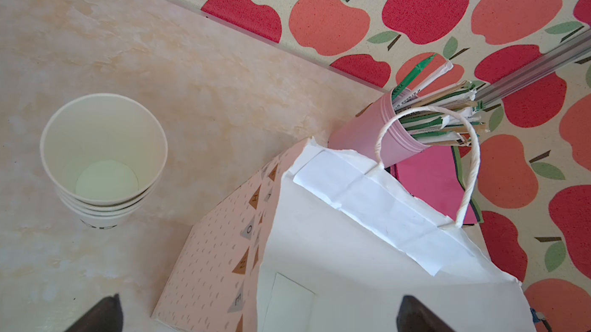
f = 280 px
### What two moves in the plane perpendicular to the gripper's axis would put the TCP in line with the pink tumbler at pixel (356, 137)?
6.8 in right; 4.9 in down

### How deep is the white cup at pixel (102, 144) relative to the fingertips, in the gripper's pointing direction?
about 7.6 in

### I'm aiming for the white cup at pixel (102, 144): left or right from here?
left

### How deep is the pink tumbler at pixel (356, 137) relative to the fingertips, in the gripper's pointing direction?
about 15.6 in

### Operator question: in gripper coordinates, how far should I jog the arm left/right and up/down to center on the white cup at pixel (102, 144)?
6.2 in left; 1.5 in down

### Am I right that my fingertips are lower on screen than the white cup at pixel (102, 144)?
yes

